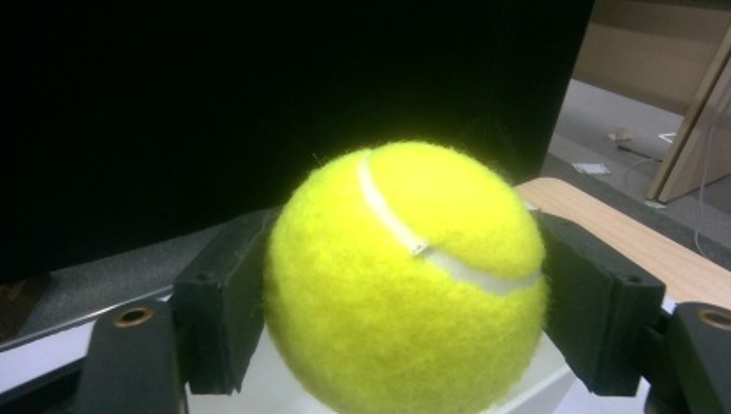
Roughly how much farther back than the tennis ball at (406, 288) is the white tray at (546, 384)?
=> About 0.079 m further away.
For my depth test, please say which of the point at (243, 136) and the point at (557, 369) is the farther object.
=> Probably the point at (243, 136).
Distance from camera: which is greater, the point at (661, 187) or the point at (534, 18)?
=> I'd go with the point at (661, 187).
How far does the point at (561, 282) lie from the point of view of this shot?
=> Somewhere near 0.084 m.
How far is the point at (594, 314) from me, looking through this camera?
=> I'd say 0.074 m.
